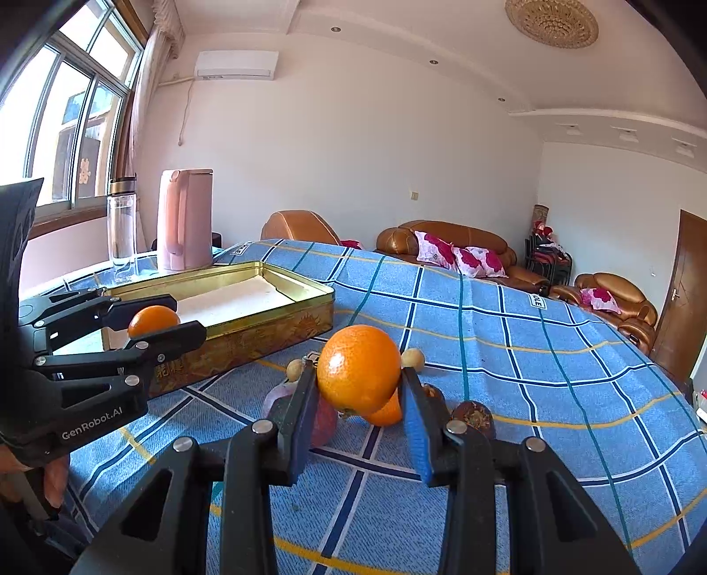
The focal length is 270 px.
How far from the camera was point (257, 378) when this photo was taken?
24.0 cm

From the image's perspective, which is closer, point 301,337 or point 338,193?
point 301,337

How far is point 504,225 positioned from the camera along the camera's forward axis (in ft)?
11.334

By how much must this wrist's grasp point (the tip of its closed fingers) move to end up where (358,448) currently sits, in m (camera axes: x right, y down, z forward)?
(0.000, 0.069, 0.049)

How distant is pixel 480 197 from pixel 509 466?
12.383 feet

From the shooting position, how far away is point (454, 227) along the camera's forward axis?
2.941m

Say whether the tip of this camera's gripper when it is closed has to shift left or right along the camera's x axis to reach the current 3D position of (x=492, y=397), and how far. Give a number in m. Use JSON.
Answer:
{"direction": "right", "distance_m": 0.136}

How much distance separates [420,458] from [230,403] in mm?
183

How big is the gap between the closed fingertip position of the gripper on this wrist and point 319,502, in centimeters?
8.8

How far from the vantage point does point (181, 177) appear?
0.381 m

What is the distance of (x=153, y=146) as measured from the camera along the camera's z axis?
1679 millimetres

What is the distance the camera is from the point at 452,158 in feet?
9.252

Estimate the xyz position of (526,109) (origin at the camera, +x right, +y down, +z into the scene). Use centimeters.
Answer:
(239.4, -274.6, 250.1)

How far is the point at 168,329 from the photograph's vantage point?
0.124 m

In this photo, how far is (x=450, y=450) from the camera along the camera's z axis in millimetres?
69

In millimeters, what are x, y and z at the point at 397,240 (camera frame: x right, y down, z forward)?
(398, -632, 2625)

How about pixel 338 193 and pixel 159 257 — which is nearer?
pixel 159 257

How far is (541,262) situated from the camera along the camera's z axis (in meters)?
3.164

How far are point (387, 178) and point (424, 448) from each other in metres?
2.960

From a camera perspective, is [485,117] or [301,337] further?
[485,117]

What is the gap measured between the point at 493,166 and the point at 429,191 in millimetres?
1208

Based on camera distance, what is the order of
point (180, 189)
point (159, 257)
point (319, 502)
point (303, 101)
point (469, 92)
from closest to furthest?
point (319, 502), point (180, 189), point (159, 257), point (303, 101), point (469, 92)

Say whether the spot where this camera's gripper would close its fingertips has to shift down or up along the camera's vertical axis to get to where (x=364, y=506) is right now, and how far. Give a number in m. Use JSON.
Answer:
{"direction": "down", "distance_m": 0.087}

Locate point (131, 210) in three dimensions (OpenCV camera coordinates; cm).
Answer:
(-42.9, -18.0, 36.0)

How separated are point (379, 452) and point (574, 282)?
4310 millimetres

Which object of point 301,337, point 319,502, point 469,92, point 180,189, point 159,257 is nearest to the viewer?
point 319,502

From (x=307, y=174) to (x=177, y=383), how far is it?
257.7 centimetres
